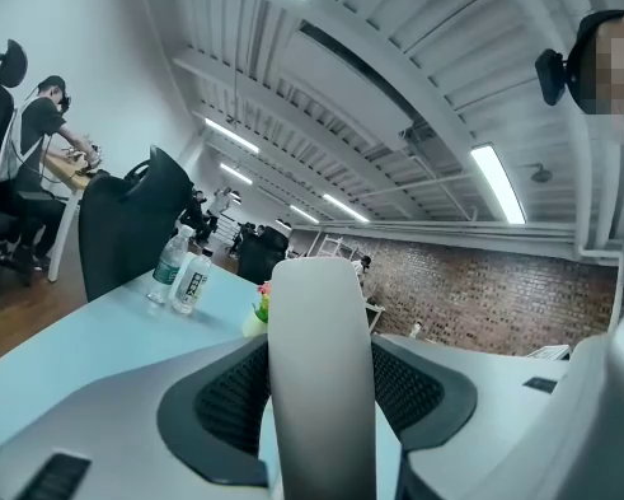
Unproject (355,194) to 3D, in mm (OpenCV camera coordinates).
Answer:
(1097, -1431, 4674)

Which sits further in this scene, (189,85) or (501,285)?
(189,85)

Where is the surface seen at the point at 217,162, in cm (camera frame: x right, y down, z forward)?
(-265.2, -240.9, 477.1)

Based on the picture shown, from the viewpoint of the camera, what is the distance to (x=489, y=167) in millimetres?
1160

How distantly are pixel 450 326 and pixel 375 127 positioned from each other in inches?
120.69

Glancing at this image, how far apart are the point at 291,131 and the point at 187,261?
11.104 feet

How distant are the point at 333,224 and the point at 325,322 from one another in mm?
5694

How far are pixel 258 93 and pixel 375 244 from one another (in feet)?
14.141

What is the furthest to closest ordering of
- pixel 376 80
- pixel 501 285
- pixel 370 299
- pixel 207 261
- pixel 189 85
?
pixel 370 299
pixel 189 85
pixel 501 285
pixel 376 80
pixel 207 261

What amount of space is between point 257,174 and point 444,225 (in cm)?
469.7

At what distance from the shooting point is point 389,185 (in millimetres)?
3302

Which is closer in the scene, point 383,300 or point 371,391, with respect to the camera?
point 371,391

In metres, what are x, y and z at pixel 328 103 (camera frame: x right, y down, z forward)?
(0.165, -1.626, 1.790)

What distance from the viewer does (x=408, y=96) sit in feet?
4.121

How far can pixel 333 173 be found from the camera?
4.193 meters

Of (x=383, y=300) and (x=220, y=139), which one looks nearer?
(x=383, y=300)

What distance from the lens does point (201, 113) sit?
311.7 centimetres

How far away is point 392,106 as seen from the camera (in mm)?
1446

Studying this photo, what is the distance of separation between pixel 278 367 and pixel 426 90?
2.044 meters

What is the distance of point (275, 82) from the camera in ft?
7.140

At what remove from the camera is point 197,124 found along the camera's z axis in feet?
11.958

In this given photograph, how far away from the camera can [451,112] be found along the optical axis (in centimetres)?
130.6

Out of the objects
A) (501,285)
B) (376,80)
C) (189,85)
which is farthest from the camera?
(189,85)
